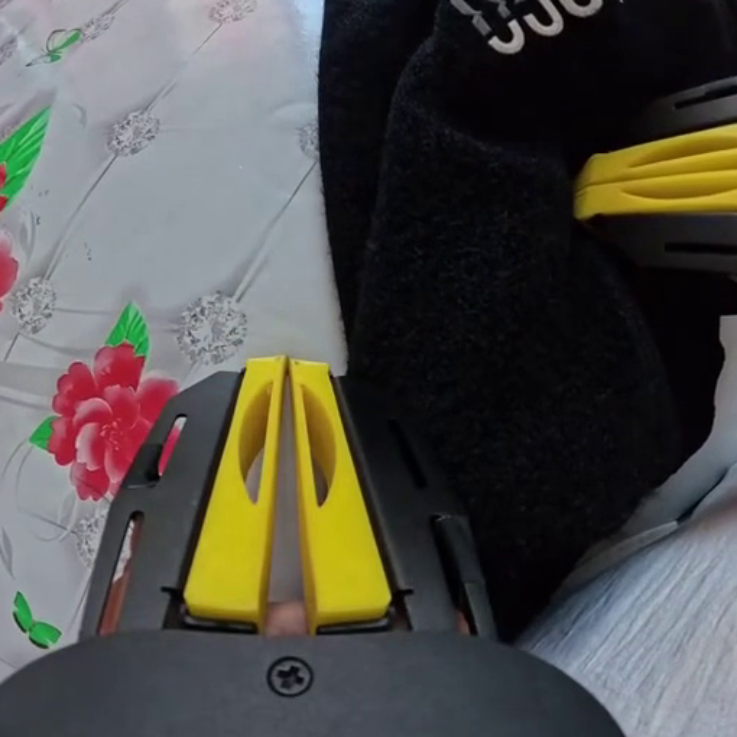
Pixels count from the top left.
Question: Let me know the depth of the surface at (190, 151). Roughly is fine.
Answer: 19 centimetres

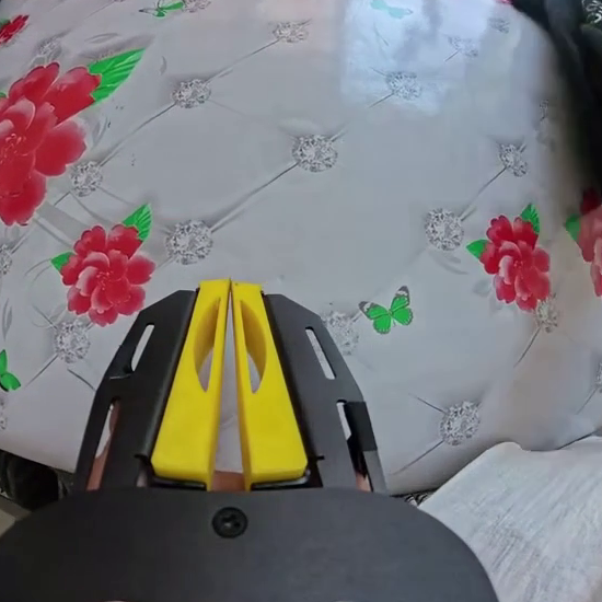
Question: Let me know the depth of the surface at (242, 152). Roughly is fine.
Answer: 22 centimetres

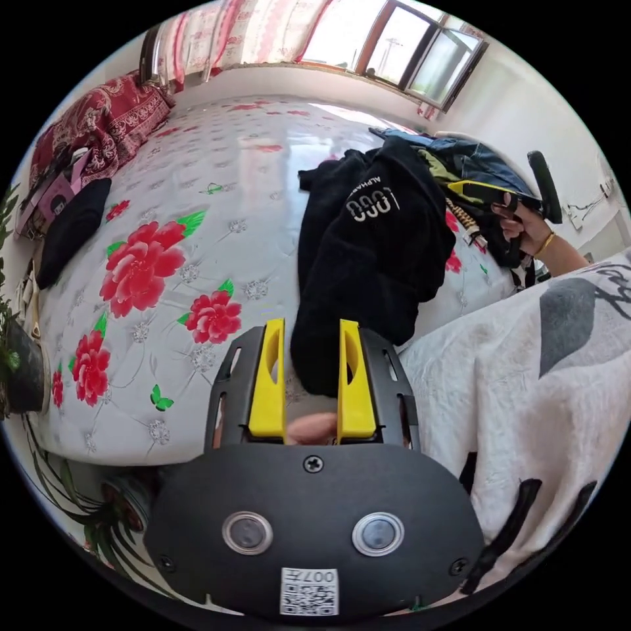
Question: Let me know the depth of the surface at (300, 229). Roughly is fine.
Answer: 31 centimetres

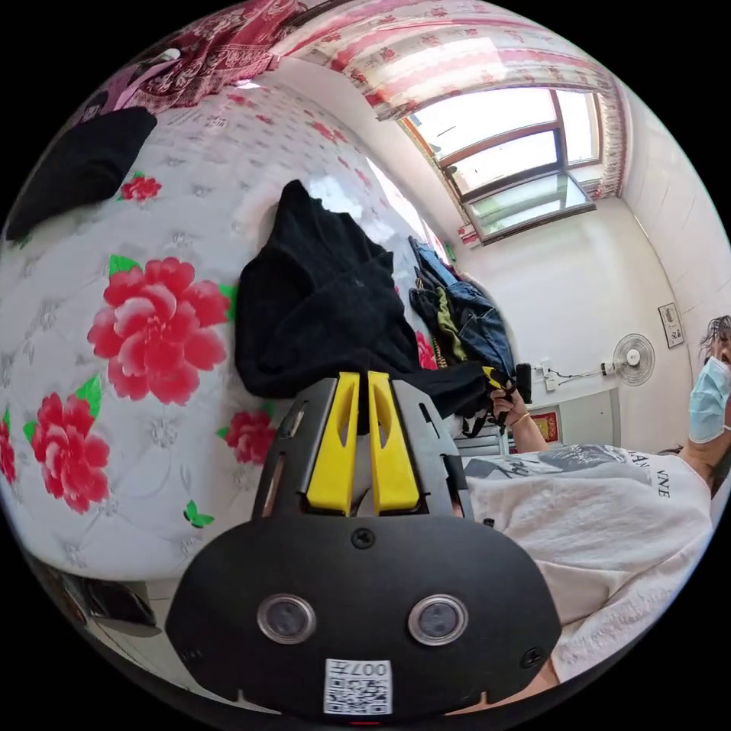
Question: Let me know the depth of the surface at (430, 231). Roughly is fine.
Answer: 188 centimetres

